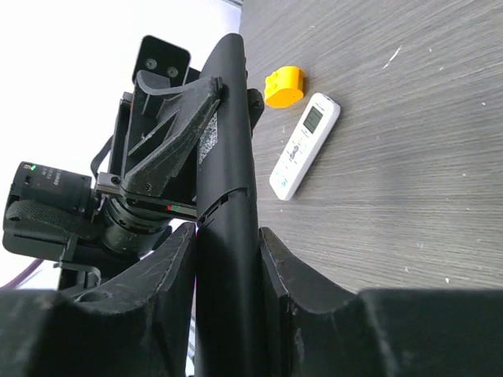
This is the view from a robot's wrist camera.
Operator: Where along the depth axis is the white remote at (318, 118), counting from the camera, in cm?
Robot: Looking through the camera, the white remote at (318, 118) is about 39.9 cm away.
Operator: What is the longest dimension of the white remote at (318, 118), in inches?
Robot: The actual length of the white remote at (318, 118) is close to 5.1 in.
